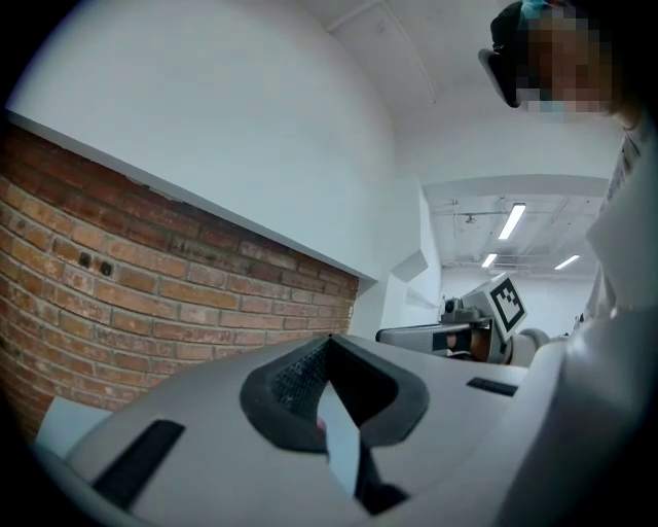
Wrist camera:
From where the picture was taken, the surface at (327,120) is about 20.7 in away.
Of the two, the surface at (342,344) and the surface at (438,241), the one nearest the camera is the surface at (342,344).
In camera coordinates, the surface at (354,283) has a depth of 36.3 in.
Measured from the camera, the surface at (460,216) is 96.0 in away.
The camera is separated from the surface at (360,286) by 37.1 in.
